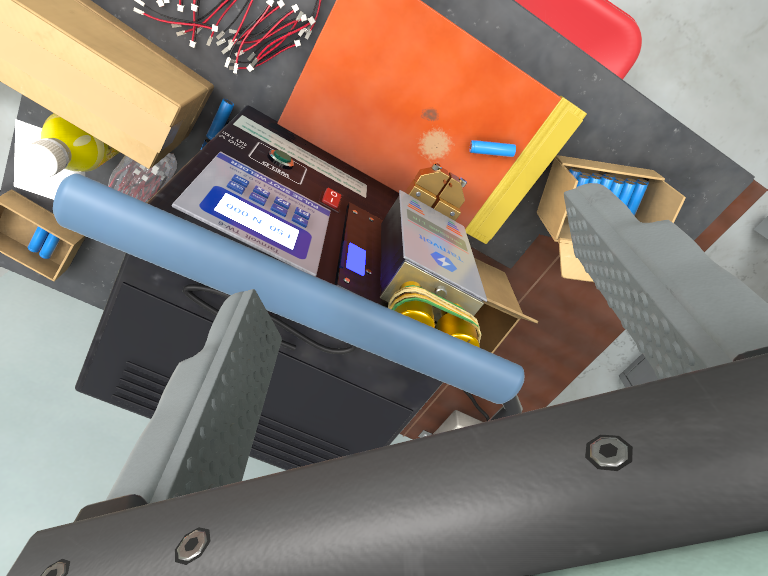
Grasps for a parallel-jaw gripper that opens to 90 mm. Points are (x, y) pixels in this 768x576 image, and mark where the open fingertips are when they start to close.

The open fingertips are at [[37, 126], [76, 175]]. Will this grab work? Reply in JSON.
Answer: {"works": true}

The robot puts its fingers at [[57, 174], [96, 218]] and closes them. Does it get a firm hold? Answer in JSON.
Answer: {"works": false, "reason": "finger_hits_object"}

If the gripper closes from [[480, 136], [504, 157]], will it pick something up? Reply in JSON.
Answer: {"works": false, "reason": "too_narrow"}

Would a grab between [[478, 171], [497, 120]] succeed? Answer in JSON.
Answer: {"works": false, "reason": "blocked"}

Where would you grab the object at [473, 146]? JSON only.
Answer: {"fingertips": [[489, 163], [495, 129]]}

